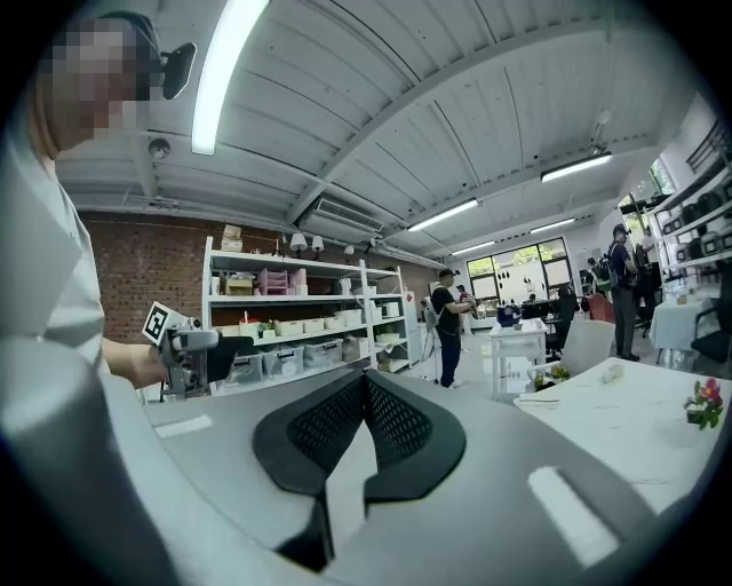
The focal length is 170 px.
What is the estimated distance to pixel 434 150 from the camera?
1.670 m

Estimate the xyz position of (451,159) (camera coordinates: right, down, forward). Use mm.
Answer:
(1077, -1588, 1803)

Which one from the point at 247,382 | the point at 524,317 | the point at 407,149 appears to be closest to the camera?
the point at 247,382

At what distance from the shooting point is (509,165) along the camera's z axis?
1751 mm

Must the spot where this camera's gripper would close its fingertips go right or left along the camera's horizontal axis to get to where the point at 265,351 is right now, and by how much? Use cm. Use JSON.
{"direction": "left", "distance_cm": 99.6}

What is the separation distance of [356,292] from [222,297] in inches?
78.78

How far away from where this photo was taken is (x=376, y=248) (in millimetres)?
3713

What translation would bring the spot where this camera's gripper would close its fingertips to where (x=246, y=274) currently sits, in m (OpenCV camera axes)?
(-1.211, -0.149, 1.431)

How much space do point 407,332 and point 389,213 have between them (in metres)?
2.214

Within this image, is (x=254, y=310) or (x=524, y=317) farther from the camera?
(x=524, y=317)

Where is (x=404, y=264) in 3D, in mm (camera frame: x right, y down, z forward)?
(1068, -538, 4867)

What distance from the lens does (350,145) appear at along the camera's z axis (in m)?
1.447

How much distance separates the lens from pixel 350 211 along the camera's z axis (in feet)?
8.049

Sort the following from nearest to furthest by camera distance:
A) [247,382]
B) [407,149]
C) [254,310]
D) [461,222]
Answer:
[247,382], [407,149], [254,310], [461,222]

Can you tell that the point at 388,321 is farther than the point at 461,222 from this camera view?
No

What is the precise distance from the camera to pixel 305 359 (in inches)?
72.44

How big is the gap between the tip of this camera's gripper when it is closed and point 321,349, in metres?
1.961

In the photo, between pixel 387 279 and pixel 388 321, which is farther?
pixel 387 279

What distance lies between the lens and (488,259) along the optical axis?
518.5cm

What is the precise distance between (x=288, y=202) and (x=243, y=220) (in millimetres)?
726

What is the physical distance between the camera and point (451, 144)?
5.131 ft

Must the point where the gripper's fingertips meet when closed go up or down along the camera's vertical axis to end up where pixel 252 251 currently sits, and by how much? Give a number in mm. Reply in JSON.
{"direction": "up", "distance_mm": 409}

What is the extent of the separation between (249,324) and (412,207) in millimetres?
2993

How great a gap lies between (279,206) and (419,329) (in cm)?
357.4

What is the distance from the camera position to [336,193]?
92.20 inches

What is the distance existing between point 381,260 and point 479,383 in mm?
3209

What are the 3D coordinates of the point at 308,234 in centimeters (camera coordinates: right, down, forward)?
(-98.0, -82.7, 273.8)
